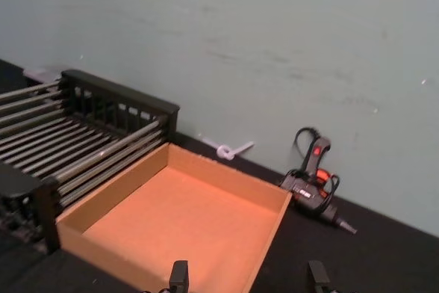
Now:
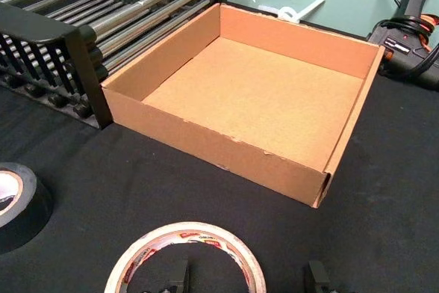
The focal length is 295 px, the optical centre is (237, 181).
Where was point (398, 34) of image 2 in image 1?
[302, 182]
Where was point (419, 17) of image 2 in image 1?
[316, 173]
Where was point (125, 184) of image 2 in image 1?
out of view
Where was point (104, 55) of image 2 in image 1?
[62, 194]
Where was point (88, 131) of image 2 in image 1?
[35, 257]
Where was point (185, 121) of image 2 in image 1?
[125, 259]
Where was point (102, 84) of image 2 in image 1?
[57, 219]
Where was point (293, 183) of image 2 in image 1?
out of view
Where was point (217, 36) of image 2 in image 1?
[165, 166]
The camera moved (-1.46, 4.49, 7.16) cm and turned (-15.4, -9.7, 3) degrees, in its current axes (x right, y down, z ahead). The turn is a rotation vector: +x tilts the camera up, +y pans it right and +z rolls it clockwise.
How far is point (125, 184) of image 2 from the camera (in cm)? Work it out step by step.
Match in image 1: out of view, so can't triangulate
Depth ≈ 22.7 cm
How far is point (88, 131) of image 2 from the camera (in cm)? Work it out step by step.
Match in image 1: (35, 257)
Lens distortion: small
With the camera's turn undone = (35, 257) rotated by (15.4, 9.7, -3) degrees = (108, 181)
Parallax in y = 181 - 131 = 50 px
Pixels from centre = 181 - 181 = 0 px
Depth = (focal length · move down - pixels from centre · move ahead) / parallax = (295 · 4.49 - 0 · 7.16) / 50 = (1324.55 - 0) / 50 = 1324.55 / 50 = 26.5 cm
